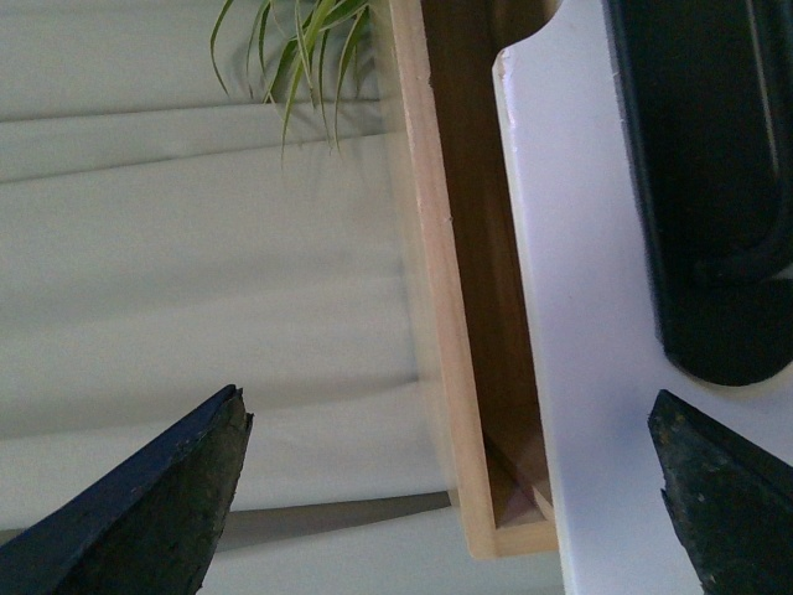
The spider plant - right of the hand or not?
No.

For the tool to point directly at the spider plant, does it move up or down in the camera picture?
Up.

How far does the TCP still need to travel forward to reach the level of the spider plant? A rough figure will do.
Around 38 centimeters.

